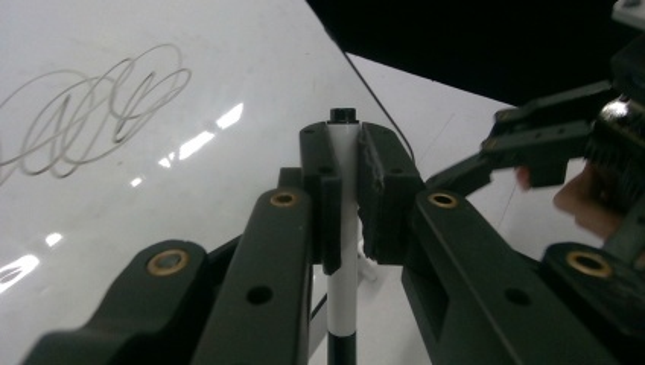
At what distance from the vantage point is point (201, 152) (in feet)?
0.639

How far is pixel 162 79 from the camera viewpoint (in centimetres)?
19.1

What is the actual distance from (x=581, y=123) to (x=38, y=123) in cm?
26.1

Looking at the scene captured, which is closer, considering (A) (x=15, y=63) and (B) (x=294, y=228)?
(B) (x=294, y=228)

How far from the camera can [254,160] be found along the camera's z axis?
21.2 cm

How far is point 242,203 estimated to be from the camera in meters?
0.201

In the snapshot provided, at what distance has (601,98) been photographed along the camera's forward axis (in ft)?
0.547

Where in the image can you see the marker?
(346,228)

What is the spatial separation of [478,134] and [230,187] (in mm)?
301

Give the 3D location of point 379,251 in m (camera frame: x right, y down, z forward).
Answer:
(0.016, 0.020, 0.095)

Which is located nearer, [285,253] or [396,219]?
[285,253]

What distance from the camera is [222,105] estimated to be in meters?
0.208

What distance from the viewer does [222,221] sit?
192 mm

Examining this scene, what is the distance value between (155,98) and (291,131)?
3.41 inches

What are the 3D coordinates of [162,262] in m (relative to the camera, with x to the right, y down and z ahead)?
(-0.031, 0.016, 0.064)

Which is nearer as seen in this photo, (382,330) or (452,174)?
(452,174)

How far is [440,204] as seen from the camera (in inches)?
3.14

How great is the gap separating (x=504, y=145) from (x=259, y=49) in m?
0.170
